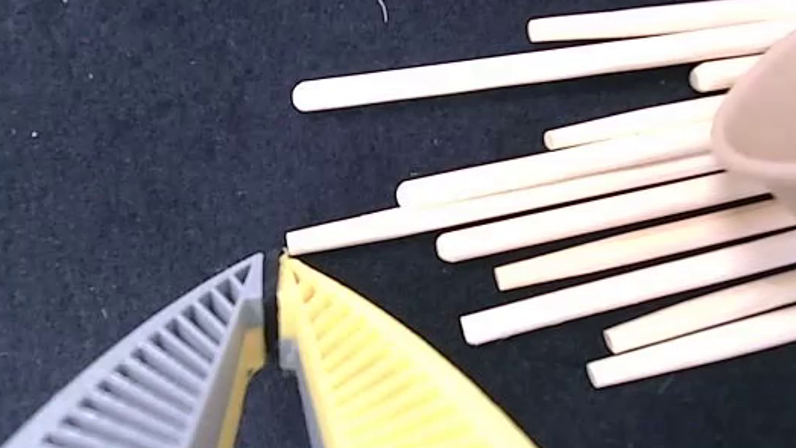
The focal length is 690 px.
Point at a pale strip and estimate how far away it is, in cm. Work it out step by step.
Location: (392, 222)
Opposite edges: (288, 245), (712, 158)
Span in pixels = √((712 - 288)² + (245 - 158)²) = 433 px
Actual span ≈ 7.9 cm
Depth = focal length × actual span / span in pixels = 690 × 7.9 / 433 = 12.6 cm
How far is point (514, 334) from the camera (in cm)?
12.9
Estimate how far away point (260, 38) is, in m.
0.138
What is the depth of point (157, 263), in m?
0.134
